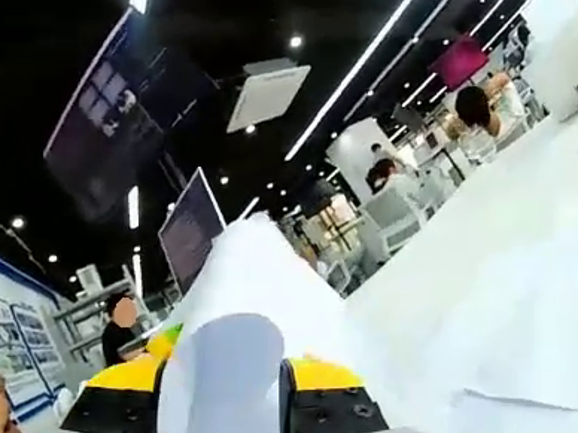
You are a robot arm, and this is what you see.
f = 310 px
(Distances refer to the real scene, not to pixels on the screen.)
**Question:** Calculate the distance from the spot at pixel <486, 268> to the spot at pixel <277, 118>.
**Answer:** approximately 451 centimetres

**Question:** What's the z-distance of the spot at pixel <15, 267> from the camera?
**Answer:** approximately 287 centimetres

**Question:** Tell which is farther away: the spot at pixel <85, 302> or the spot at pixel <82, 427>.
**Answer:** the spot at pixel <85, 302>

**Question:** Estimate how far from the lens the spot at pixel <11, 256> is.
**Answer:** approximately 276 centimetres

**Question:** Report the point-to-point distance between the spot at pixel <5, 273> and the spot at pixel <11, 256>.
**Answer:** approximately 40 centimetres

